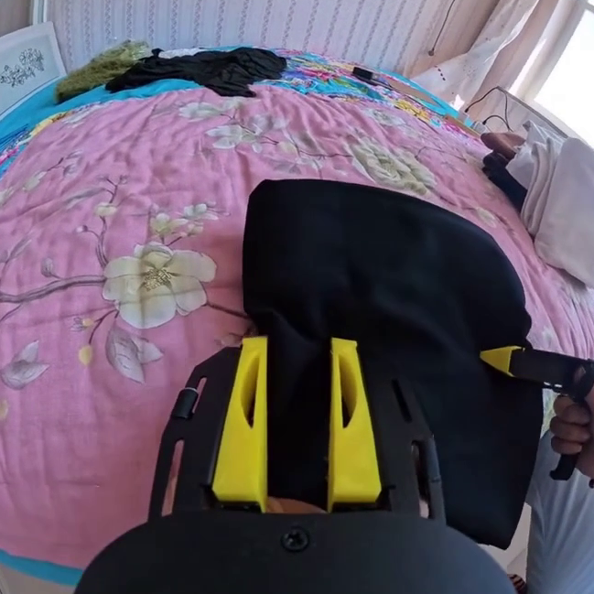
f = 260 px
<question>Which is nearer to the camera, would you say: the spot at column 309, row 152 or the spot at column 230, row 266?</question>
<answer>It's the spot at column 230, row 266.</answer>
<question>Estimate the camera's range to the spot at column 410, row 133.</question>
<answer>Roughly 0.698 metres.</answer>
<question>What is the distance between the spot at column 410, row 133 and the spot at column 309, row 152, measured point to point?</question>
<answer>That's roughly 0.442 metres.</answer>
